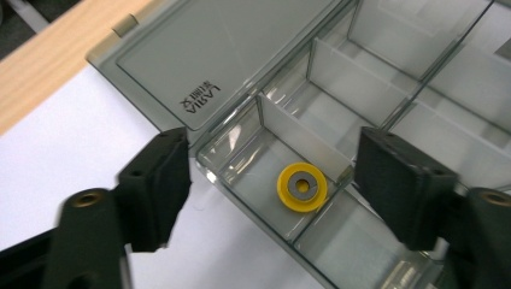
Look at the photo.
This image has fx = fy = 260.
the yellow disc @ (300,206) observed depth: 15.3 cm
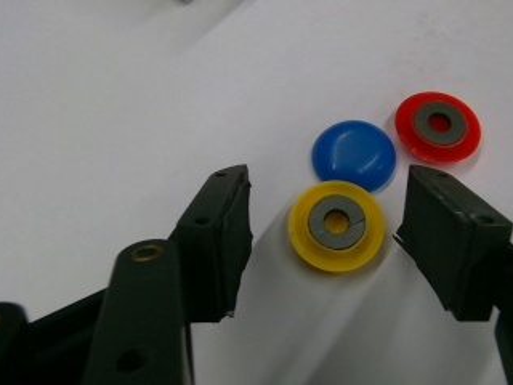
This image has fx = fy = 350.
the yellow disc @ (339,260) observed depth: 10.3 cm
